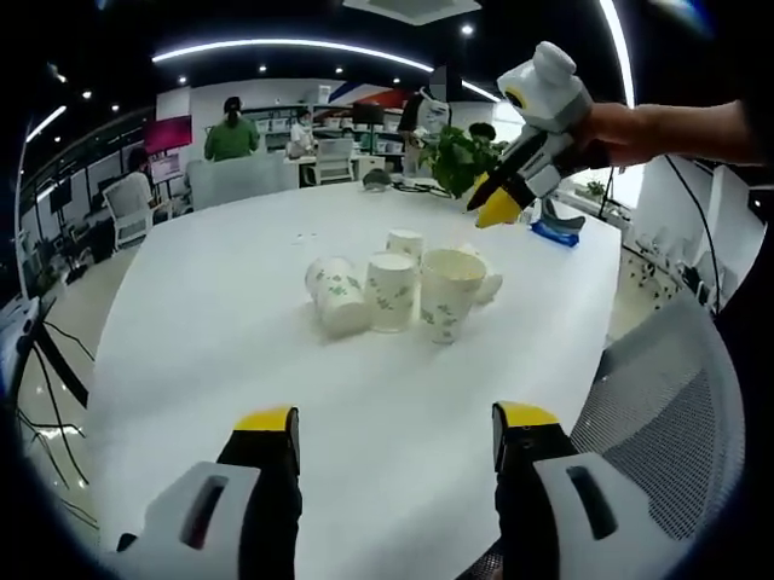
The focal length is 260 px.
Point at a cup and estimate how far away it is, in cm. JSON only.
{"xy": [448, 290], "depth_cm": 25.9}
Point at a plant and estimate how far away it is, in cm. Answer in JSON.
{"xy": [457, 157], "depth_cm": 71.7}
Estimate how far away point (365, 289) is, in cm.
31.3
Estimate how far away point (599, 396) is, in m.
0.244
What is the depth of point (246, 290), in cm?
37.1
